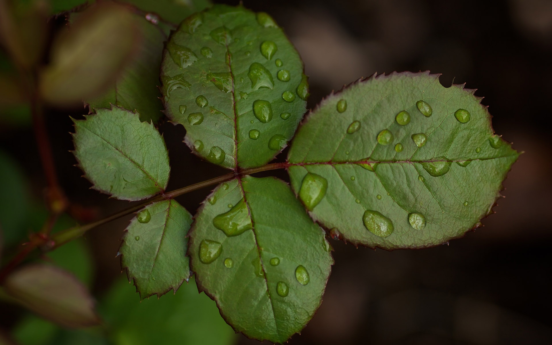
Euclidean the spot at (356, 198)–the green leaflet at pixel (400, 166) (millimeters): 11
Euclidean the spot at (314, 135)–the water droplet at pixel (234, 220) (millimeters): 23
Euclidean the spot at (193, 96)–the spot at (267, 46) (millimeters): 18
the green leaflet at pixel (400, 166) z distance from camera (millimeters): 99
